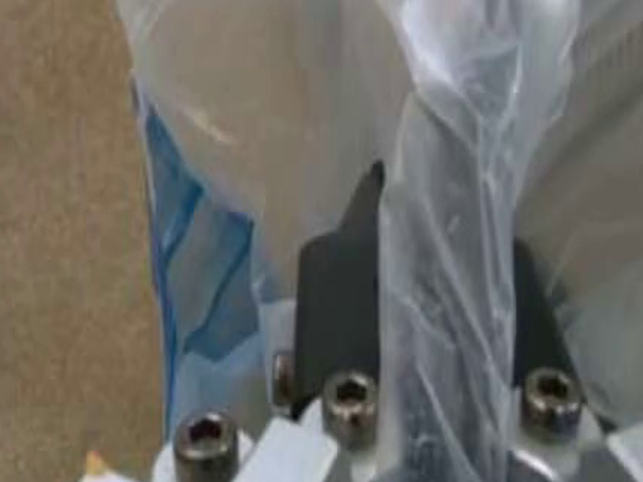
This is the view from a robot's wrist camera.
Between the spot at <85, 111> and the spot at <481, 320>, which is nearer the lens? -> spot at <481, 320>
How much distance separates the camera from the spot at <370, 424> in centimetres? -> 10.0
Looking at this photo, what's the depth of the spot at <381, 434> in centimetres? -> 10.1
